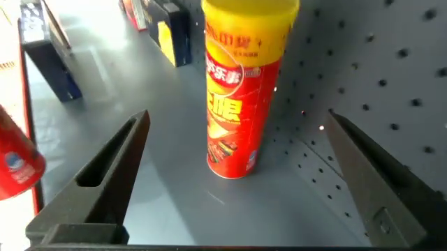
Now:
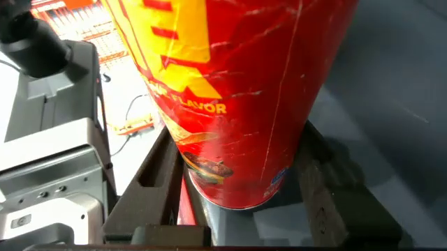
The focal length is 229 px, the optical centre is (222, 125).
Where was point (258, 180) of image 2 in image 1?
on the gripper
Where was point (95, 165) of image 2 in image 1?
out of view
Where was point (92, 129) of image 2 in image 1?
out of view
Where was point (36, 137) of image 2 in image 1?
out of view
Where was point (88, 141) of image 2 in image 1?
out of view
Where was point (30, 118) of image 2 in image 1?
out of view
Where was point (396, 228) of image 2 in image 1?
on the gripper
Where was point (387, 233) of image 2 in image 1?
on the gripper
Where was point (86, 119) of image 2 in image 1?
out of view
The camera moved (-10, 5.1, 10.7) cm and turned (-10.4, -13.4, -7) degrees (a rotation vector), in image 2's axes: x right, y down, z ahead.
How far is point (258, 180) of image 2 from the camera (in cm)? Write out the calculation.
In image 1: it moves with the camera, so can't triangulate
Estimated depth ≈ 10.2 cm
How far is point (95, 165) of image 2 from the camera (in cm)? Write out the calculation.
In image 1: out of view, so can't triangulate
Estimated depth ≈ 34.8 cm
